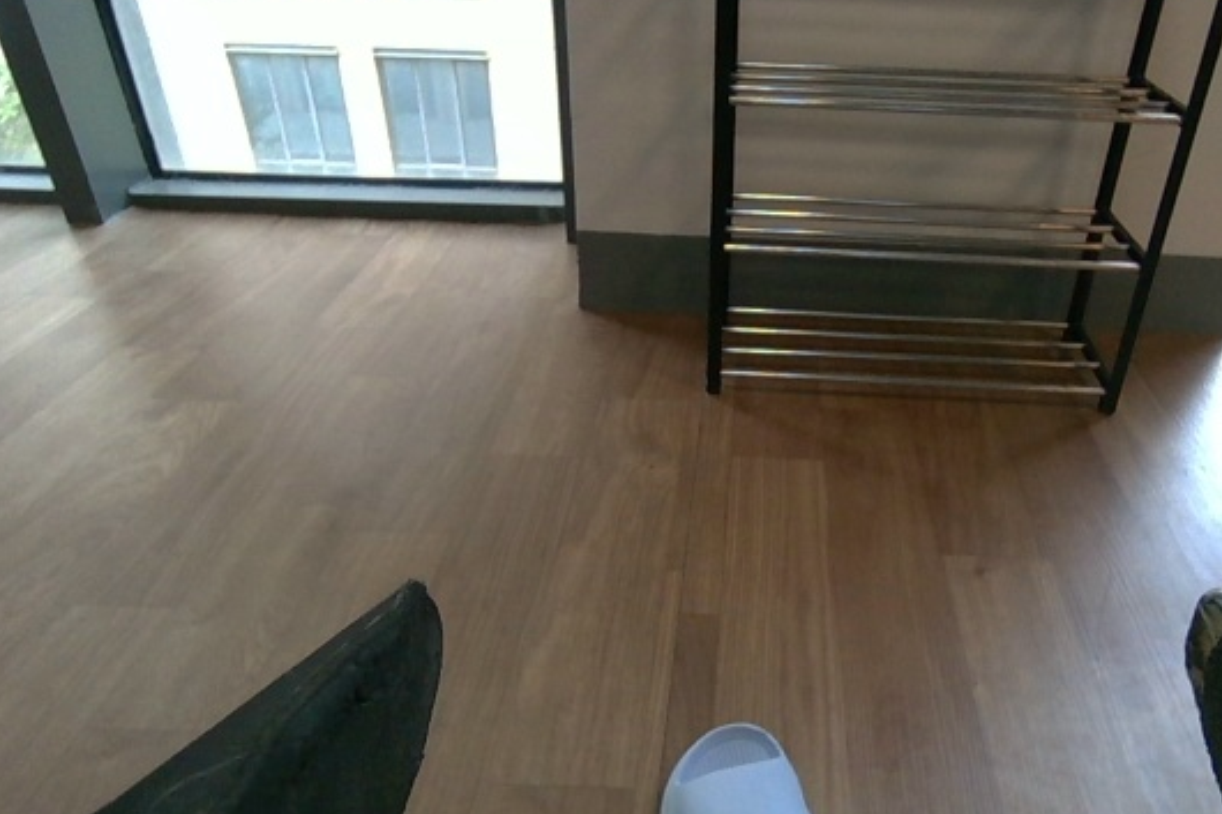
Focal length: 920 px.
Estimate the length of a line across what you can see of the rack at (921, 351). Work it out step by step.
Real span ≈ 51.0 cm
Edges: (715, 121), (1195, 134)
Span in the image = √((1195 − 715)² + (134 − 121)²) = 480 px
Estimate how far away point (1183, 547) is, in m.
0.899
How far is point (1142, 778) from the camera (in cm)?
68.0
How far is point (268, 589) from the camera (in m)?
0.824
